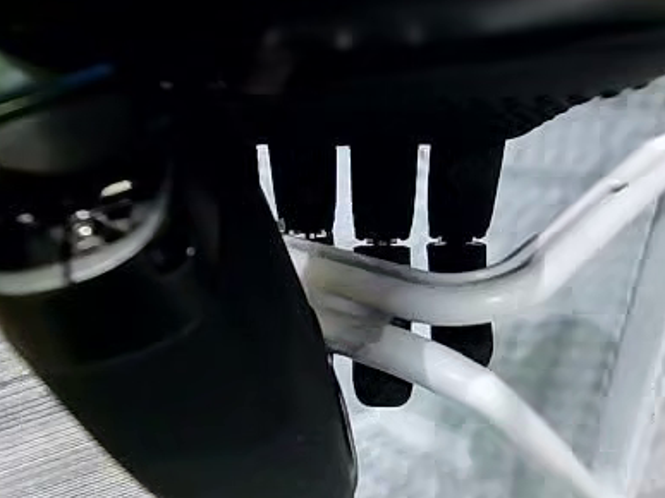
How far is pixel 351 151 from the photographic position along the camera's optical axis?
0.108 m

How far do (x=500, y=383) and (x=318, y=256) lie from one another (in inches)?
2.63

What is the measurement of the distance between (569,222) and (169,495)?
122 millimetres

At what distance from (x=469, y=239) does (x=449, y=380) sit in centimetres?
3.4

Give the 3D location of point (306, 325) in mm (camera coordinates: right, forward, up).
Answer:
(-4, 71, -11)

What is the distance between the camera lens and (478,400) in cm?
12.8

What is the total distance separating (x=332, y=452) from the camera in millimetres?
81

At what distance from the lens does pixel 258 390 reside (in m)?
0.067

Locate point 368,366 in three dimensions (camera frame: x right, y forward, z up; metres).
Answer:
(0.008, 0.118, -0.028)

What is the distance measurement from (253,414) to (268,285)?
0.061 ft

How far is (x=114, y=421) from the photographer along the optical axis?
0.206 ft

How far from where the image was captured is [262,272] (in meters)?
0.063

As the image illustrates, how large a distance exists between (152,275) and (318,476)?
4.7 cm

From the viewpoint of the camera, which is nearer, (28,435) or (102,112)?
(102,112)

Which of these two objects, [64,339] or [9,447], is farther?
[9,447]

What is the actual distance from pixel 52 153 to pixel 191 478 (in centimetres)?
4.7

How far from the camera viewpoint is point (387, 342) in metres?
0.114

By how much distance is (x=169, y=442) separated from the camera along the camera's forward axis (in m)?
0.067

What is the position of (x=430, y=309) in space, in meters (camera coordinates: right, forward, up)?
(0.020, 0.105, -0.013)

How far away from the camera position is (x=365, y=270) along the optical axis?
0.356ft
